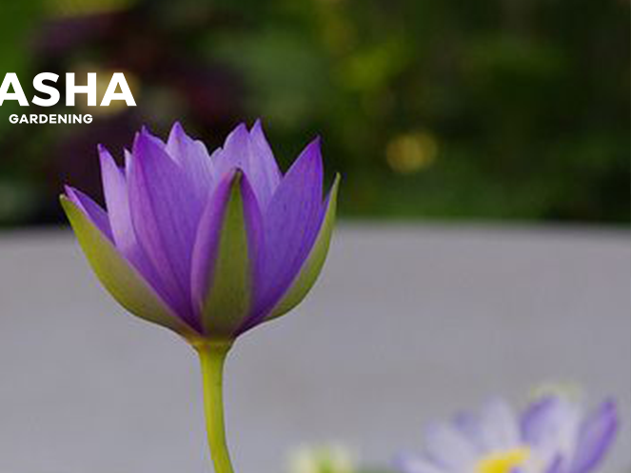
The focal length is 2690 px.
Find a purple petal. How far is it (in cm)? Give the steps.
Location: (165, 216)
Endpoints: (146, 134), (186, 315)
Size in pixels = √((186 − 146)² + (315 − 134)²) = 185 px
Real size ≈ 7.2 cm
Distance from the camera = focal length × real size ÷ size in pixels = 2690 × 7.2 ÷ 185 = 104.7 cm
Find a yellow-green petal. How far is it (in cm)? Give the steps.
Location: (311, 261)
Endpoints: (279, 316), (338, 175)
Size in pixels = √((338 − 279)² + (316 − 175)²) = 153 px
Real size ≈ 6.0 cm
Distance from the camera = focal length × real size ÷ size in pixels = 2690 × 6.0 ÷ 153 = 105.5 cm
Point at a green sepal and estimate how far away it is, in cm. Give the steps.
Location: (229, 271)
Endpoints: (222, 334), (239, 174)
Size in pixels = √((239 − 222)² + (334 − 174)²) = 161 px
Real size ≈ 6.2 cm
Distance from the camera = focal length × real size ÷ size in pixels = 2690 × 6.2 ÷ 161 = 103.6 cm
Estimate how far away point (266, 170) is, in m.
1.070
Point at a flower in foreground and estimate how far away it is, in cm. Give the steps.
Location: (206, 230)
Endpoints: (74, 230), (331, 230)
Size in pixels = 331 − 74 = 257 px
Real size ≈ 10.0 cm
Distance from the camera = focal length × real size ÷ size in pixels = 2690 × 10.0 ÷ 257 = 104.7 cm
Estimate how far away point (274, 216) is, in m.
1.057
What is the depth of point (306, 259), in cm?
105.8
